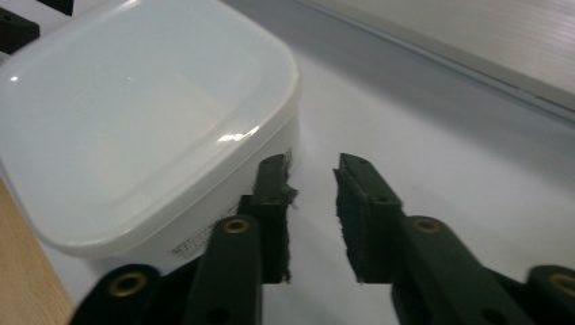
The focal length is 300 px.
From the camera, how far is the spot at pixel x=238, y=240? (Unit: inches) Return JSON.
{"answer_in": 2.5}

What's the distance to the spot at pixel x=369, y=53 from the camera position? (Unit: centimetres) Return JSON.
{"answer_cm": 20.0}

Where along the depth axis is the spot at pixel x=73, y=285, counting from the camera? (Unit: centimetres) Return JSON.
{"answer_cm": 15.0}

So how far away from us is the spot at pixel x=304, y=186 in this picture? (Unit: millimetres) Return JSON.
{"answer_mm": 160}

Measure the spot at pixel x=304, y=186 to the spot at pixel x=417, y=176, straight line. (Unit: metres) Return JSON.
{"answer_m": 0.059}

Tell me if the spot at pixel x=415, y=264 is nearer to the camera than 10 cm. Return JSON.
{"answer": true}

